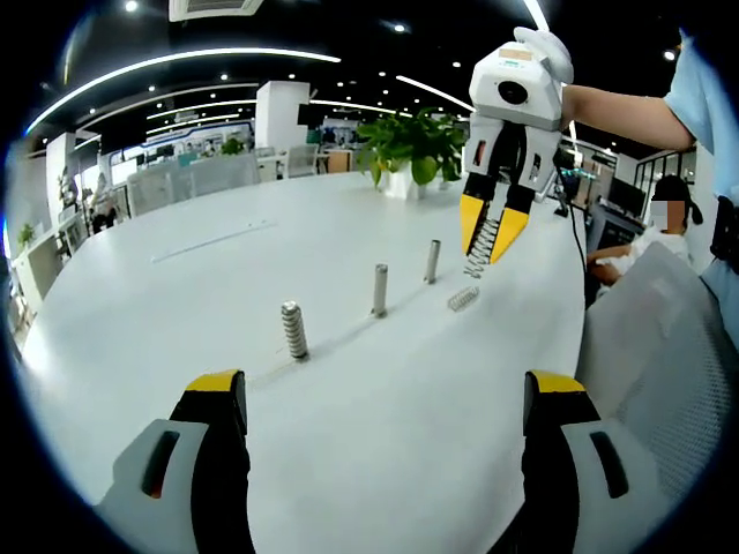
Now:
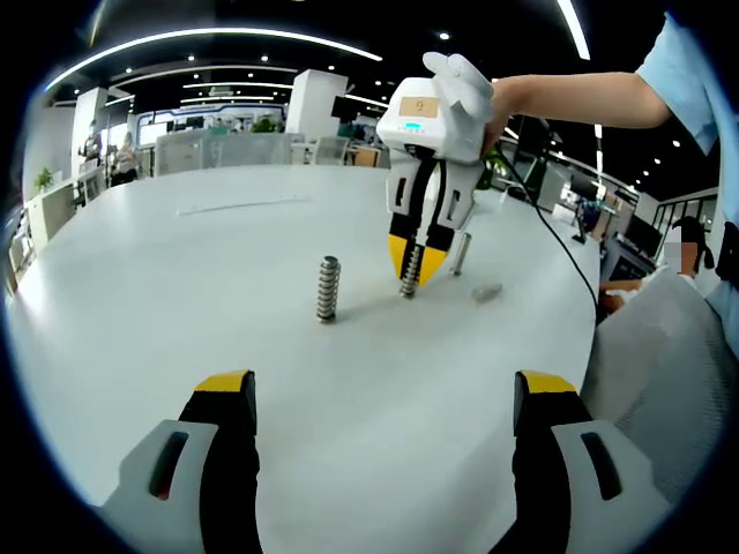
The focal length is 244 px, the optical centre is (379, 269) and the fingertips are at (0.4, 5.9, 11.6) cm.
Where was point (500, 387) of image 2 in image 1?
[491, 393]
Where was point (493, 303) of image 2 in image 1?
[471, 308]
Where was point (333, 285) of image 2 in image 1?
[298, 327]
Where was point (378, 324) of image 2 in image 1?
[352, 353]
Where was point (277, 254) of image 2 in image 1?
[251, 291]
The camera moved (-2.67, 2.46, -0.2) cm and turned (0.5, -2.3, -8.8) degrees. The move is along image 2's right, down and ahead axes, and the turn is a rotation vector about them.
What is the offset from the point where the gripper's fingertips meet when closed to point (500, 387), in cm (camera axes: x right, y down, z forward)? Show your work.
In image 1: (491, 393)
Lens distortion: too large to triangulate
Depth by eye ≈ 16.6 cm
Right of the camera ≈ 10.0 cm
Down from the camera ≈ 9.7 cm
Offset = (right, down, depth) − fingertips = (10.0, 9.7, 16.6) − (0.4, 5.9, 11.6) = (9.6, 3.8, 5.0) cm
Between the fingers? no
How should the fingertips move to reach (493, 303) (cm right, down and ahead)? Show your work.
In image 1: (471, 308)
Lens distortion: small
Without the rotation = (471, 308) rotated by (-0.5, 2.3, 8.8) degrees = (475, 325)
Shift in y = 325 − 303 = 22 px
Pixels from centre = 325 − 269 = 56 px
Depth = (focal length × move down − pixels from centre × move ahead) / shift = (244 × 2.46 − 56 × (-0.2)) / 22 = (600.24 − (-11.2)) / 22 = 611.44 / 22 = 27.8 cm
Right of the camera ≈ 14.1 cm
Down from the camera ≈ 4.2 cm
Offset = (right, down, depth) − fingertips = (14.1, 4.2, 27.8) − (0.4, 5.9, 11.6) = (13.7, -1.7, 16.2) cm
Between the fingers? no
